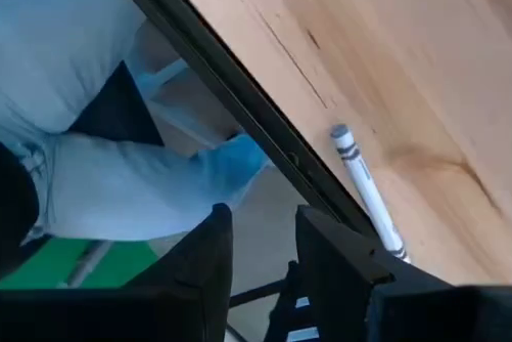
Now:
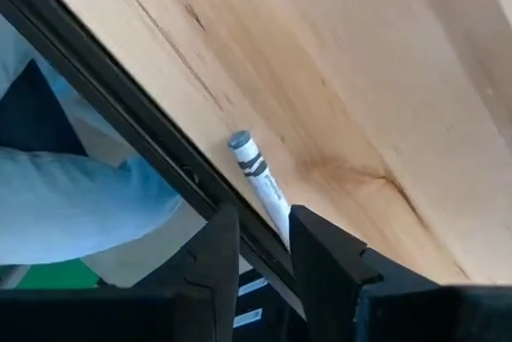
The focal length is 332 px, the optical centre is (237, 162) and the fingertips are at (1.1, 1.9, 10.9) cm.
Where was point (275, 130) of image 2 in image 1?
[369, 124]
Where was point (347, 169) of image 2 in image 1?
[428, 157]
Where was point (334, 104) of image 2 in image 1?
[421, 104]
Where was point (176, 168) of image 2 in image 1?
[282, 153]
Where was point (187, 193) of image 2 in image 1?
[290, 173]
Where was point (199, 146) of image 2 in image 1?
[305, 136]
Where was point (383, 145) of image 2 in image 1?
[461, 138]
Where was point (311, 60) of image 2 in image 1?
[403, 72]
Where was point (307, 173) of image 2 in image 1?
[393, 160]
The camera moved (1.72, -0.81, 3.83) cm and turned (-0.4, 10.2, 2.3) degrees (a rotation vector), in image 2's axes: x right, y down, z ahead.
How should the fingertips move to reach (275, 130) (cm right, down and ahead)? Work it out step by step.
In image 1: (369, 124)
Lens distortion: small
Corrected for the turn = (369, 124) rotated by (0.4, -10.2, -2.3) degrees = (303, 120)
Shift in x = 303 - 275 = 28 px
Pixels from centre = 303 - 237 = 66 px
Depth = (focal length · move right - pixels from centre · move ahead) / shift = (332 · 1.72 - 66 · 3.83) / 28 = (571.04 - 252.78) / 28 = 318.26 / 28 = 11.4 cm
Right of the camera = (x - centre x) · depth / focal length = (275 - 237) · 11.4 / 332 = 1.3 cm
Down from the camera = (y - centre y) · depth / focal length = (130 - 162) · 11.4 / 332 = -1.1 cm
From the fingertips = (right, down, depth) - fingertips = (1.3, -1.1, 11.4) - (1.1, 1.9, 10.9) = (0.2, -3.0, 0.5) cm
Between the fingers? no
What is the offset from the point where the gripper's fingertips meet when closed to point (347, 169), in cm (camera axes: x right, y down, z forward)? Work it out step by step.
In image 1: (428, 157)
Lens distortion: small
Corrected for the turn = (428, 157) rotated by (0.4, -10.2, -2.3) degrees = (356, 149)
Shift in y = 149 - 169 = -20 px
Pixels from centre = 149 - 162 = -13 px
Depth = (focal length · move down - pixels from centre · move ahead) / shift = (332 · (-0.81) - (-13) · 3.83) / (-20) = (-268.92 - (-49.79)) / (-20) = -219.13 / (-20) = 11.0 cm
Right of the camera = (x - centre x) · depth / focal length = (347 - 237) · 11.0 / 332 = 3.6 cm
Down from the camera = (y - centre y) · depth / focal length = (169 - 162) · 11.0 / 332 = 0.2 cm
From the fingertips = (right, down, depth) - fingertips = (3.6, 0.2, 11.0) - (1.1, 1.9, 10.9) = (2.5, -1.7, 0.1) cm
Between the fingers? maybe
